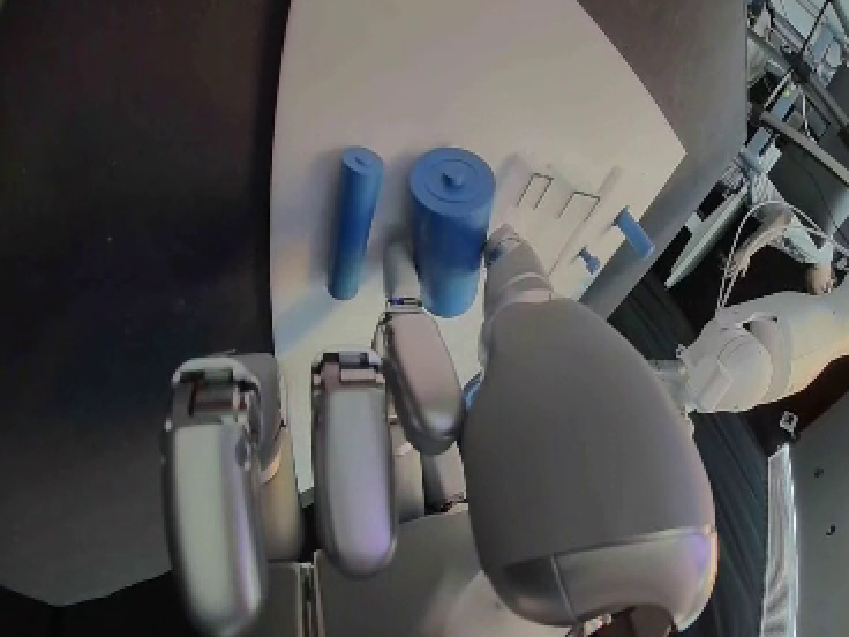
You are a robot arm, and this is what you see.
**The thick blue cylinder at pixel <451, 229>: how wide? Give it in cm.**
The thick blue cylinder at pixel <451, 229>: about 2.8 cm.

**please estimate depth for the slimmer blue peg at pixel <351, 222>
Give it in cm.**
9.8 cm or so.

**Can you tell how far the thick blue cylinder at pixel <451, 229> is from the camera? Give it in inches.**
4.2 in.

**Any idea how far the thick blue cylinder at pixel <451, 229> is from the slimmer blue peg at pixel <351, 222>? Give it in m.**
Estimated: 0.034 m.

